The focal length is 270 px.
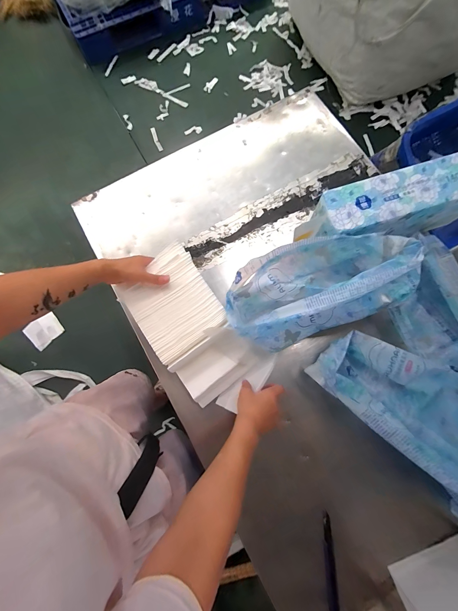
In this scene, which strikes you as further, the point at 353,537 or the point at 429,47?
the point at 429,47

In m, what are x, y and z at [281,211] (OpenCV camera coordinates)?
(0.128, -0.232, 0.670)

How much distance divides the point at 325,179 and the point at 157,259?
0.469 meters

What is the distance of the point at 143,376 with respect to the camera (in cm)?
87.5

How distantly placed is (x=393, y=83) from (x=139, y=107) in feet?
4.888

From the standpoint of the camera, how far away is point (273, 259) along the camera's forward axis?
0.527 m

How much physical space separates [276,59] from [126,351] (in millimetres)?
1981

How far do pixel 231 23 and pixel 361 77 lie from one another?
96.4cm

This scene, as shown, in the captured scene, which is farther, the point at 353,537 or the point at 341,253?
the point at 353,537

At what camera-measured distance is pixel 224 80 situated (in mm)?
1707

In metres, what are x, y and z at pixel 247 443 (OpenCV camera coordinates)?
(0.028, 0.213, 0.420)

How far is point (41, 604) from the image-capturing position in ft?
0.565

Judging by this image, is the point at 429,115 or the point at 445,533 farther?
the point at 429,115

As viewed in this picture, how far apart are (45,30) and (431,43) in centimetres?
223.9

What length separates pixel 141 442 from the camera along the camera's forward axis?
50.7cm

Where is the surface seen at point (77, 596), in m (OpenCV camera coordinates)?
(-0.108, 0.207, 0.194)

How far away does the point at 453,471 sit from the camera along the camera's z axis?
0.388 meters

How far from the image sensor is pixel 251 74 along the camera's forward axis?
170.6 cm

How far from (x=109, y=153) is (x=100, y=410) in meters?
2.143

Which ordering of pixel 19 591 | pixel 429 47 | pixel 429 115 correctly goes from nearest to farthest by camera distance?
pixel 19 591
pixel 429 115
pixel 429 47

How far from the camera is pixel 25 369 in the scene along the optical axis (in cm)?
132.2

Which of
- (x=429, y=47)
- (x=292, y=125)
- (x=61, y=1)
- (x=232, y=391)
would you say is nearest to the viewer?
(x=232, y=391)

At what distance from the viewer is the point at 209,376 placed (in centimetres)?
55.2
